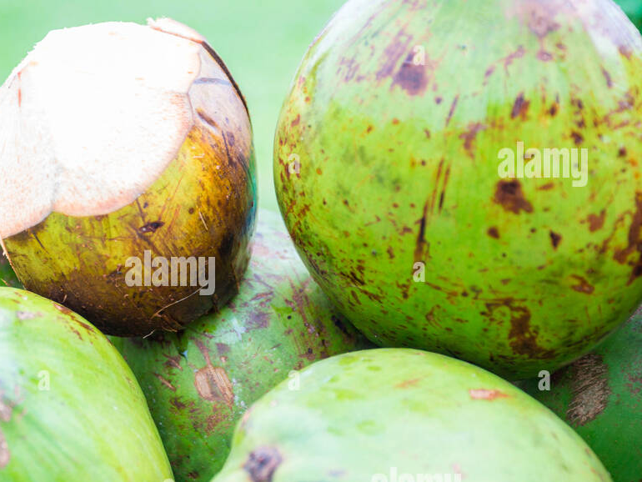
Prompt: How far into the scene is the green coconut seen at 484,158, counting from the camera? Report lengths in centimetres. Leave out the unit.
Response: 55.6

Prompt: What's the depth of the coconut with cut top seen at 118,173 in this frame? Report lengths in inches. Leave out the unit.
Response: 24.5

